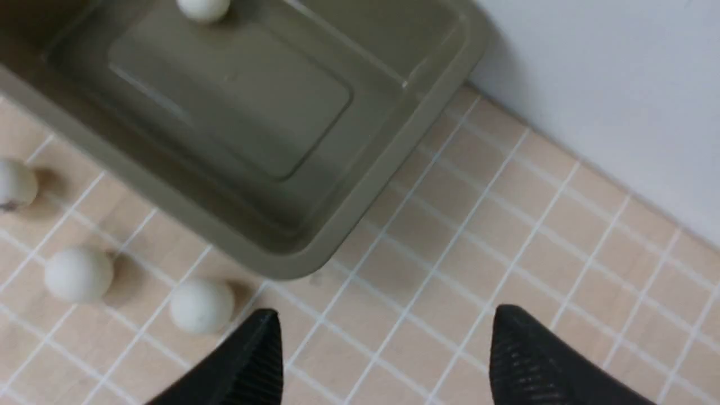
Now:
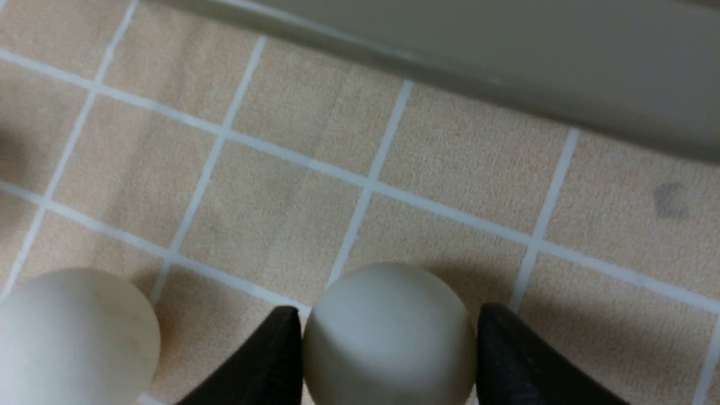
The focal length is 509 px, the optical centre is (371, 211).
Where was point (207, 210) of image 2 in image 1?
[142, 235]
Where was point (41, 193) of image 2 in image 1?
[69, 206]
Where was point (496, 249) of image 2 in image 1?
[250, 281]
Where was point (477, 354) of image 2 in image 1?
on the gripper
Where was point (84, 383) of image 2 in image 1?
[84, 289]
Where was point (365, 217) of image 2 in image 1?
[206, 256]
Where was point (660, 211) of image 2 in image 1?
[310, 283]
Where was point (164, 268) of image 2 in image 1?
[117, 253]
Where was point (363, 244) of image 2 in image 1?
[201, 266]
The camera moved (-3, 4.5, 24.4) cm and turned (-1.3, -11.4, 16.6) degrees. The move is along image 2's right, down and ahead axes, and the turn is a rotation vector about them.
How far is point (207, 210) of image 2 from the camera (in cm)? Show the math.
Match in image 1: (142, 235)
Lens distortion: small
Without the rotation = (142, 235) rotated by (1.3, 11.4, -16.6) degrees = (268, 269)
Shift in x = 268 - 207 = 61 px
Pixels from centre = 268 - 371 = -103 px
Depth = (focal length * move right - pixels from centre * move ahead) / shift = (509 * (-3) - (-103) * 24.4) / 61 = (-1527 - (-2513.2)) / 61 = 986.2 / 61 = 16.2 cm
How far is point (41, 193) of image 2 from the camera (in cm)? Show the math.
Match in image 1: (69, 206)
Lens distortion: small
Without the rotation = (69, 206) rotated by (1.3, 11.4, -16.6) degrees = (200, 261)
Shift in x = 200 - 41 = 159 px
Pixels from centre = 200 - 371 = -171 px
Depth = (focal length * move right - pixels from centre * move ahead) / shift = (509 * (-3) - (-171) * 24.4) / 159 = (-1527 - (-4172.4)) / 159 = 2645.4 / 159 = 16.6 cm
